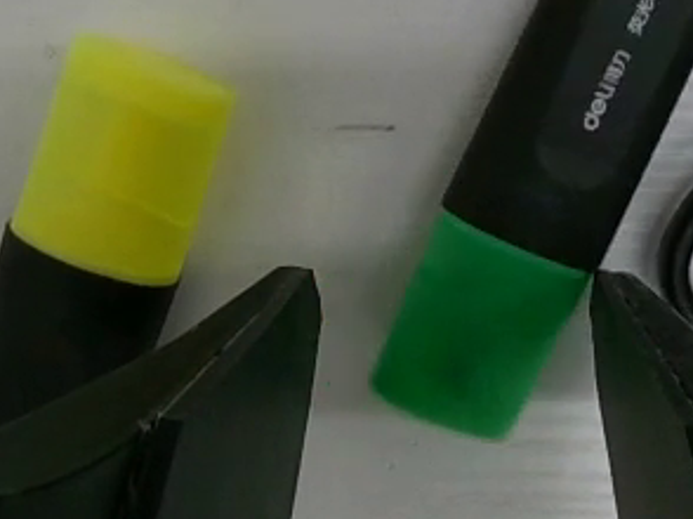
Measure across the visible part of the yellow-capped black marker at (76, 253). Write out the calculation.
True size: about 2.7 cm
Edge pixels: (5, 230), (175, 286)
Apparent size = sqrt((175 - 5)^2 + (286 - 230)^2) = 179 px
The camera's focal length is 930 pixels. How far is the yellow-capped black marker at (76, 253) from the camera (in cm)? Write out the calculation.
Depth = focal length * true size / apparent size = 930 * 2.7 / 179 = 14.0 cm
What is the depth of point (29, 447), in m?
0.078
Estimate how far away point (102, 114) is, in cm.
13.5
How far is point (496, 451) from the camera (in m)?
0.161
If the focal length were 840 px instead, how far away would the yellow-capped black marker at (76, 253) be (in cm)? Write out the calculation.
Depth = focal length * true size / apparent size = 840 * 2.7 / 179 = 12.7 cm
